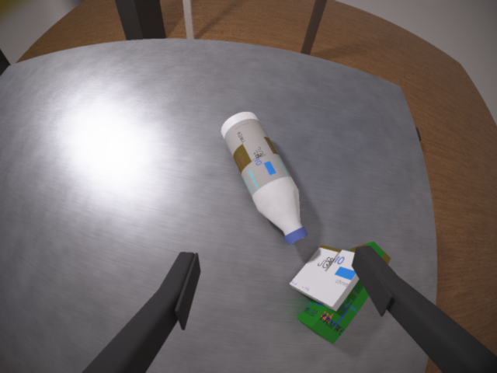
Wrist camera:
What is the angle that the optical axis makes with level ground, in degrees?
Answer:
67°
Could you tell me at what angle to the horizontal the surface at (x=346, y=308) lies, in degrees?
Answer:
0°
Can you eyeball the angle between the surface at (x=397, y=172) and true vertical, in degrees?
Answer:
90°
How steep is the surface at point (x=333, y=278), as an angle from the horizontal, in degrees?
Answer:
62°
